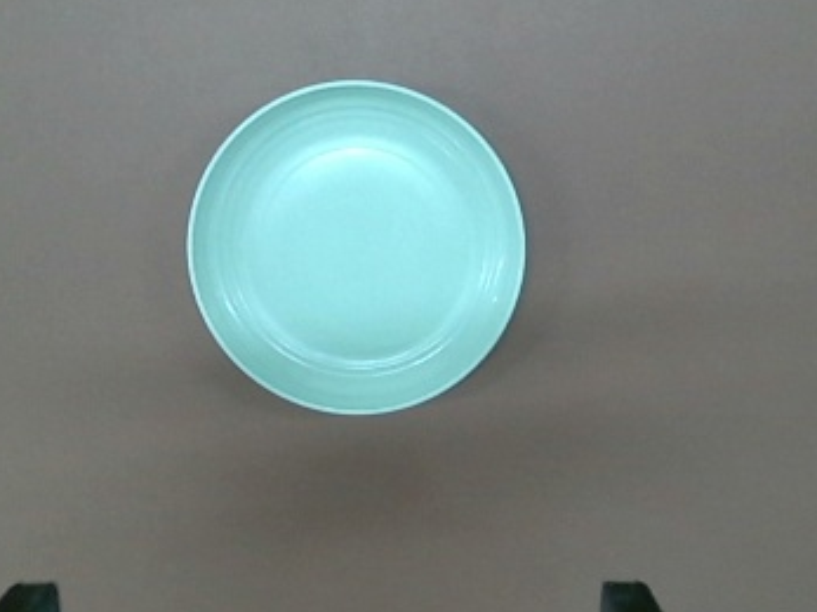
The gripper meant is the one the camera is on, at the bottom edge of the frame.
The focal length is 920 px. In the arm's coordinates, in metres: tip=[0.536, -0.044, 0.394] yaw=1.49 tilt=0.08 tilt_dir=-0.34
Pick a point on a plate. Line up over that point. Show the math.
Plate: pixel (354, 245)
Going straight down, the gripper lands at: (387, 254)
Gap right in the picture ~ -0.020 m
Gap up in the picture ~ 0.005 m
Picture right, in the arm's axes = (cos(yaw), sin(yaw)) = (cos(1.49), sin(1.49)) = (0.081, 0.997)
Picture up, in the arm's axes = (-sin(yaw), cos(yaw)) = (-0.997, 0.081)
Move = gap right * picture right + gap up * picture up = -0.020 * (0.081, 0.997) + 0.005 * (-0.997, 0.081) = (-0.007, -0.020) m
New position = tip + move = (0.536, -0.044) + (-0.007, -0.020) = (0.529, -0.064) m
Length of the move = sqrt((-0.007)**2 + (-0.020)**2) = 0.021 m
Lined up before moving (within 0.02 m)? 0.021 >= 0.02, so no
